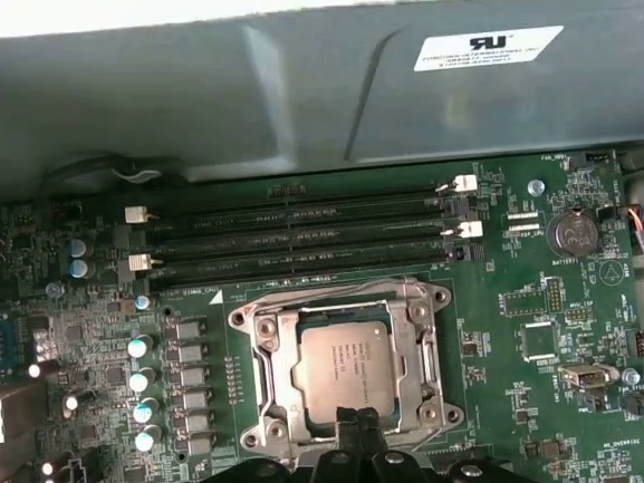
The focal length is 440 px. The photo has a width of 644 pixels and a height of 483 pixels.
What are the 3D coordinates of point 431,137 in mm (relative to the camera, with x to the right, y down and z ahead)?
(43, -41, 175)

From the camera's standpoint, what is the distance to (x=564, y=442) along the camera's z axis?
20.2 cm

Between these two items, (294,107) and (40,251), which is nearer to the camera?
(294,107)

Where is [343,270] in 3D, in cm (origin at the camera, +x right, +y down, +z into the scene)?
(1.0, 1.3, 20.2)

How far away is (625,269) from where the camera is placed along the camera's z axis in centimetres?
20.8

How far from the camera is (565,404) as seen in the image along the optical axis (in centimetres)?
20.3

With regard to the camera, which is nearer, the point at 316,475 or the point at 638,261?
the point at 316,475

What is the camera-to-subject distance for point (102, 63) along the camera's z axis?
0.327 ft

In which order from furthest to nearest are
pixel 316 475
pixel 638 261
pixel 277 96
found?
1. pixel 638 261
2. pixel 277 96
3. pixel 316 475

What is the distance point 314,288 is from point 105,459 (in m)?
0.12

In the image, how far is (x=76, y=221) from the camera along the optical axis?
204 mm

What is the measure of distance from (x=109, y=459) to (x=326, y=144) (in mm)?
170

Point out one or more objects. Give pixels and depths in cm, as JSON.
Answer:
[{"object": "cpu cover", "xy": [420, 302], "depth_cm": 19.8}, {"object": "motherboard", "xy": [532, 314], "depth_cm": 20.6}]

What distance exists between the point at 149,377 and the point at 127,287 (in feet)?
0.14

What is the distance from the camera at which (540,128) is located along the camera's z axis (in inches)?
6.91

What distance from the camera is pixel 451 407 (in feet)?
0.66

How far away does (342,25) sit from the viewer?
0.283ft

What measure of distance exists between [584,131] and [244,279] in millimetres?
161
